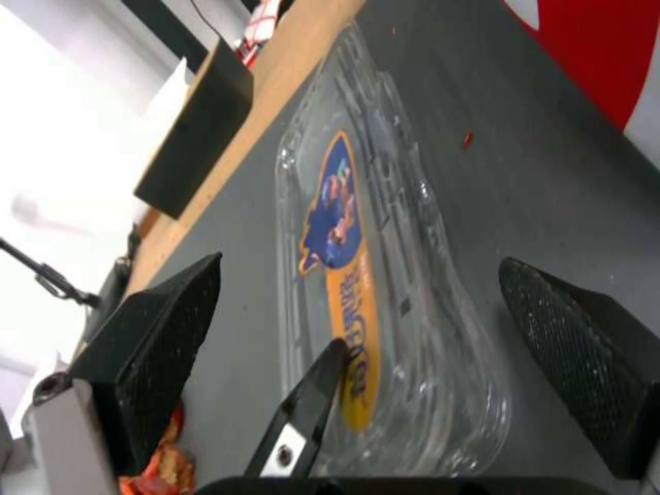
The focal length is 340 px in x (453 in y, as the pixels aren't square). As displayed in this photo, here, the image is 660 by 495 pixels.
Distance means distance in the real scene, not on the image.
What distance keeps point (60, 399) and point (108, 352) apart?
0.011m

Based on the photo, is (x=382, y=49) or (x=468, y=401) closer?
(x=468, y=401)

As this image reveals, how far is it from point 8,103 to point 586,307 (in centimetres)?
85.8

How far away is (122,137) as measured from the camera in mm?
620

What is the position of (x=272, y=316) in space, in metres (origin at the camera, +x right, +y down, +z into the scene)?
(-0.048, 0.040, 0.265)

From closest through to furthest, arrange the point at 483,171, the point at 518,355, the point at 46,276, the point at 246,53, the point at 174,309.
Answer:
the point at 174,309
the point at 518,355
the point at 483,171
the point at 46,276
the point at 246,53

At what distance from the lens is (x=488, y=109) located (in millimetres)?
188

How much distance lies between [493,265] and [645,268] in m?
0.052

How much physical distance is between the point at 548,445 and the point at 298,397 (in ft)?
0.311

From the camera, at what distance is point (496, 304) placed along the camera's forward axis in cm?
14.7

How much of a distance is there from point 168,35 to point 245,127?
34.5 centimetres

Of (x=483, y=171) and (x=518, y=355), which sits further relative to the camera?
(x=483, y=171)

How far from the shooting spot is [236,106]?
498 millimetres

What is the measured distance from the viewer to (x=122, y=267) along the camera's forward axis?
699 mm

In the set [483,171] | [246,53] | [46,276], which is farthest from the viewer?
[246,53]

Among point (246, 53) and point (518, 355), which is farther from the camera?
point (246, 53)

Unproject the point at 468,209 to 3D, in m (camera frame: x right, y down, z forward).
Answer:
(0.072, -0.016, 0.174)

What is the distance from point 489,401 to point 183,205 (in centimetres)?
55.4

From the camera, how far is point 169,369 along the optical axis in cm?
8.3

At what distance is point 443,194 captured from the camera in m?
0.190

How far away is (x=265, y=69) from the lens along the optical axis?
1.731 feet

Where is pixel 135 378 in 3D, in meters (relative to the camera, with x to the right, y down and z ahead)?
(-0.041, 0.020, 0.069)

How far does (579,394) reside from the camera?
83 mm
